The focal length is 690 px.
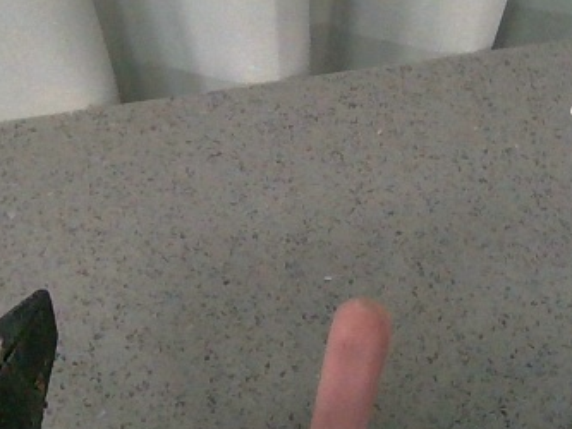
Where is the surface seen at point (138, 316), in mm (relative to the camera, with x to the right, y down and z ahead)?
(-66, 45, 309)

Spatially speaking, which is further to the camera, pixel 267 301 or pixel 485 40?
pixel 485 40

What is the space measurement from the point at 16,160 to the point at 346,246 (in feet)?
0.575

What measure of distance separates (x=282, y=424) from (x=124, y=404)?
0.066m

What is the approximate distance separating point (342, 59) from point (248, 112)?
0.354 feet

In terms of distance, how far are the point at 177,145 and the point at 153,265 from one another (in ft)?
0.224

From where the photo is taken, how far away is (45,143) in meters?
0.355

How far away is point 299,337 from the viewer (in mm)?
304

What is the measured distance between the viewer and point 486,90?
36.8 centimetres

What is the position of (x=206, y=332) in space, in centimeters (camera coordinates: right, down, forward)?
(-3.5, 5.1, 30.5)

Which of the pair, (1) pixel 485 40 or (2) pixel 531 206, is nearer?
(2) pixel 531 206

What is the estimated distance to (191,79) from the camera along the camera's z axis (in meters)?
0.399

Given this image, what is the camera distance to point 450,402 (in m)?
0.291

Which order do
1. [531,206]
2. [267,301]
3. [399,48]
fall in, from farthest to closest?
[399,48]
[531,206]
[267,301]

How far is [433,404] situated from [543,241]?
9.5 cm

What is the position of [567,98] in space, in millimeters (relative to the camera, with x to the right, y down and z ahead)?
(151, -62, 365)

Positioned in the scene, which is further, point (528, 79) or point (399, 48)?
point (399, 48)

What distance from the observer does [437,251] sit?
0.323 metres

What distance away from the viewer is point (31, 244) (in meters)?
0.327

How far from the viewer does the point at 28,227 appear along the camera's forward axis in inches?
13.05

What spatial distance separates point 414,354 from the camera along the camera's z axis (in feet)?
0.985

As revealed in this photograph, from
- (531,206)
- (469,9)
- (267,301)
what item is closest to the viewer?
(267,301)

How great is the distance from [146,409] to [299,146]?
147 mm
